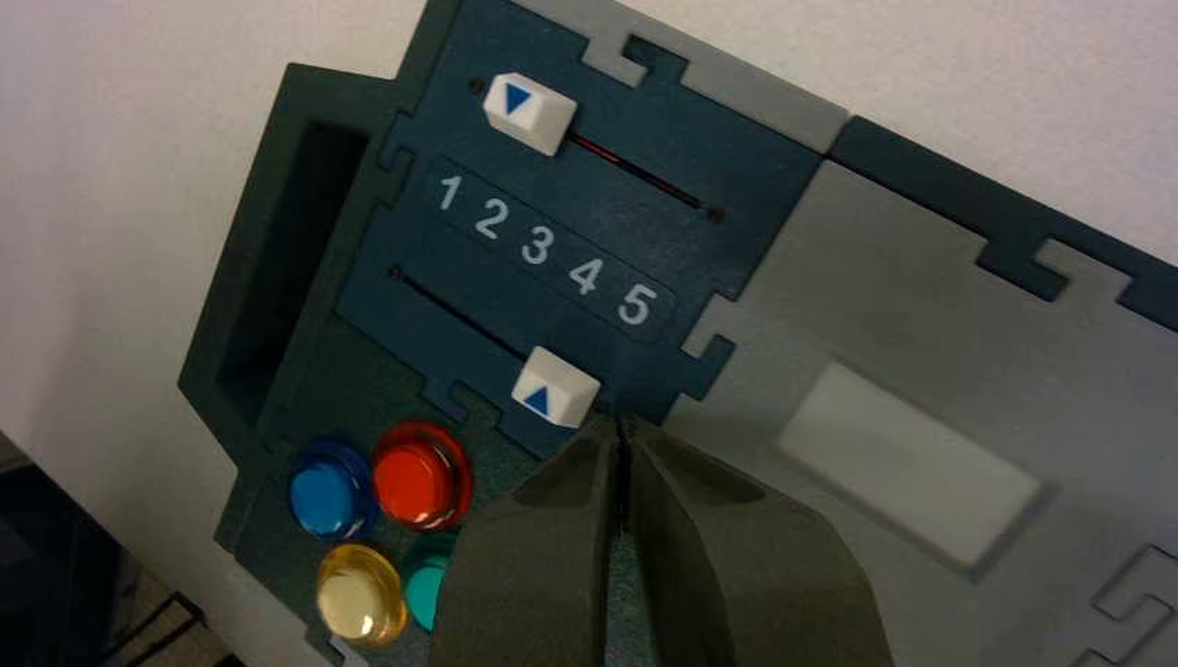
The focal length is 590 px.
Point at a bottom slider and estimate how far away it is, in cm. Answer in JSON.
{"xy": [553, 388], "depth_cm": 13.9}
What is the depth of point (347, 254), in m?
0.171
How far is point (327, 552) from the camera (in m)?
0.186
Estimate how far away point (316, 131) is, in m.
0.175
